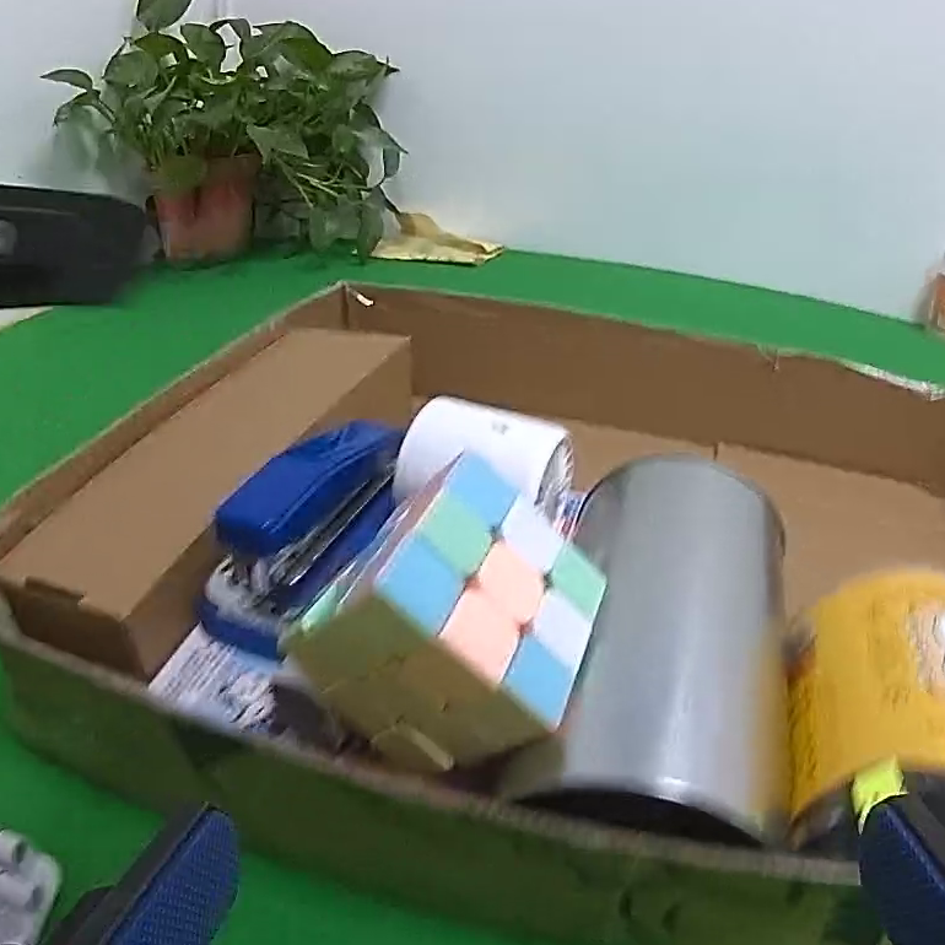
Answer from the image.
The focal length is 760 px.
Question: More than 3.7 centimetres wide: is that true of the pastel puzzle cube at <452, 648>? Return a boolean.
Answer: True

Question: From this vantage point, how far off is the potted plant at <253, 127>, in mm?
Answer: 716 millimetres

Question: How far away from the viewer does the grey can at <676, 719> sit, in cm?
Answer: 20.9 centimetres

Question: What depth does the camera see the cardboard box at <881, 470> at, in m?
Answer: 0.470 metres

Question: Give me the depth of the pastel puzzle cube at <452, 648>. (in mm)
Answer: 200 millimetres

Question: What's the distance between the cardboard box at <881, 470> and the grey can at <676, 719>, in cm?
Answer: 34.0 centimetres

